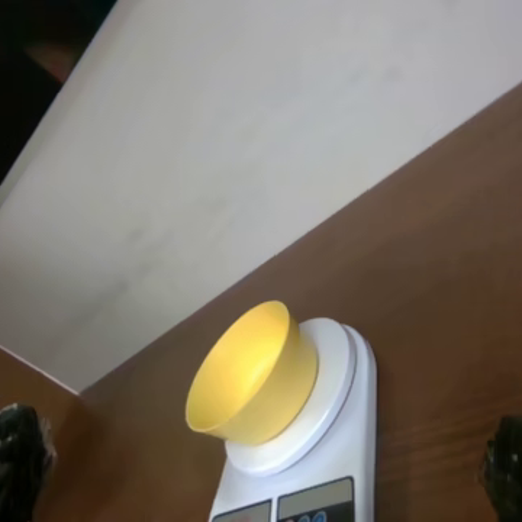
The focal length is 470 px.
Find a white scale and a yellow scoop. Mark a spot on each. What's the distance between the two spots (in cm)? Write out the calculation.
White scale: pixel (296, 479), depth ~ 32.6 cm
Yellow scoop: pixel (254, 348), depth ~ 42.2 cm
Difference in the image plane ~ 8.0 cm
Depth difference = 42.2 - 32.6 = 9.6 cm
Straight-line distance = sqrt(difference in the image plane**2 + depth difference**2) = sqrt(8.0**2 + 9.6**2) = 12.5 cm
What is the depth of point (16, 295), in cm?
92.5
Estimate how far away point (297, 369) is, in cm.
34.0
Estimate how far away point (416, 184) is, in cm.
54.0
